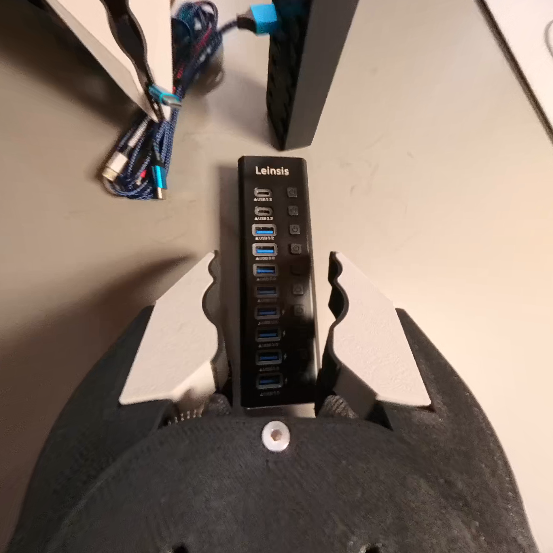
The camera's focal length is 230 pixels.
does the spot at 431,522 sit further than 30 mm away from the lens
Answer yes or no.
Yes.

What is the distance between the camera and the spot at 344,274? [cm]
It's about 11.3 cm away.

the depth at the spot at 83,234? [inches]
Its depth is about 6.5 in.

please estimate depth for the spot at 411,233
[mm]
I'd estimate 195 mm.

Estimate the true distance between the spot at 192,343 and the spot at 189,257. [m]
Roughly 0.107 m.

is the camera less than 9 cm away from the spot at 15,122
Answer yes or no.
No.

